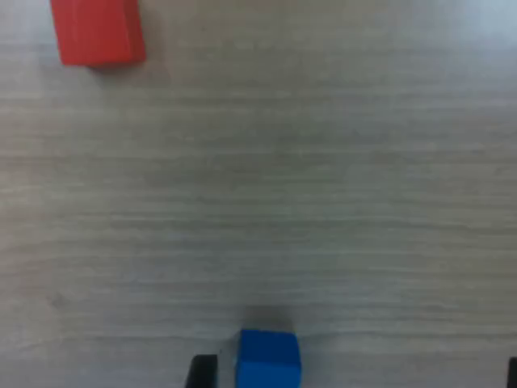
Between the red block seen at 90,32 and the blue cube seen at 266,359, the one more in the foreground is the red block.
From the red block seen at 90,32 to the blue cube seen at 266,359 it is 14 centimeters.
